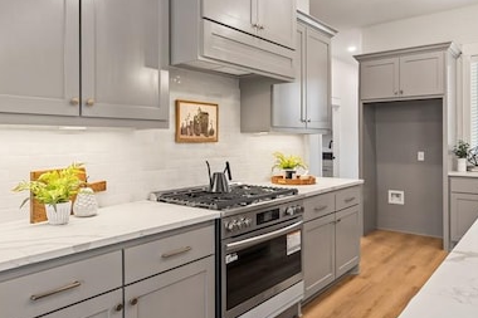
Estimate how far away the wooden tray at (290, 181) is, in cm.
352.1
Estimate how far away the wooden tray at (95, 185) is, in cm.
197.2
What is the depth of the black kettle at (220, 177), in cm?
272.5
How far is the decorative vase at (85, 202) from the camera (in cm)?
205.4
